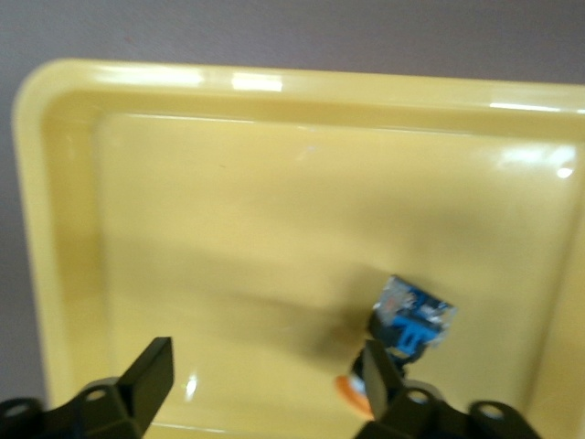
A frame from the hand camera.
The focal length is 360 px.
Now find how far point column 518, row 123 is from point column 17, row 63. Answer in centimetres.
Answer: roughly 27.9 cm
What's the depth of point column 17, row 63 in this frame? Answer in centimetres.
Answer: roughly 20.3 cm
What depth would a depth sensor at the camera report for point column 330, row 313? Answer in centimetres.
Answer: roughly 22.4 cm
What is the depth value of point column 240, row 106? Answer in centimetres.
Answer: roughly 18.7 cm
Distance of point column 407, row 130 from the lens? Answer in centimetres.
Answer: roughly 19.6 cm
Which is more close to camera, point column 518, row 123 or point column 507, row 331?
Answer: point column 518, row 123
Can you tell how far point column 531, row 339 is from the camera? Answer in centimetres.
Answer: roughly 22.1 cm
